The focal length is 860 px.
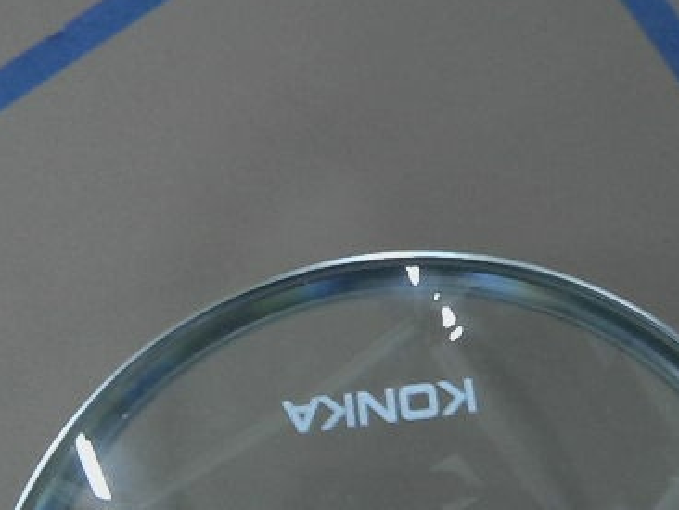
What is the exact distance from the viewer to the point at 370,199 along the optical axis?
0.219m

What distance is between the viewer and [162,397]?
0.210 meters

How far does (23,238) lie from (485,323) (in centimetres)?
11.9

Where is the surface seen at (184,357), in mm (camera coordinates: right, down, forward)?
(-37, 25, 209)

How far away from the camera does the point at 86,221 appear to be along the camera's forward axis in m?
0.222

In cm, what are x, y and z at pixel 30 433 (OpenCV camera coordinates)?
(-7.8, 4.5, 22.1)

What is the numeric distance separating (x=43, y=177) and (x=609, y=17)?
5.91 inches

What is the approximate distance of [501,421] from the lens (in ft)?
0.677

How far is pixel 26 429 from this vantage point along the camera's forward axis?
0.221 meters

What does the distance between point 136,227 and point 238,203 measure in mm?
27

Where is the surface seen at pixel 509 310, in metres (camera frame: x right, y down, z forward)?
(0.040, 0.013, 0.204)

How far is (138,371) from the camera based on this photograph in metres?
0.206

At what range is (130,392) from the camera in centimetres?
20.7

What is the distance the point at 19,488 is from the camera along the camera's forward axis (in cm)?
22.1

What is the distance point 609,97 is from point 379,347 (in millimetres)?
86

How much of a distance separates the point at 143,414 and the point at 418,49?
114 millimetres

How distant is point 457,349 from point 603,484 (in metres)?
0.047

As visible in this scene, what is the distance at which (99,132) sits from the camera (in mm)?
223
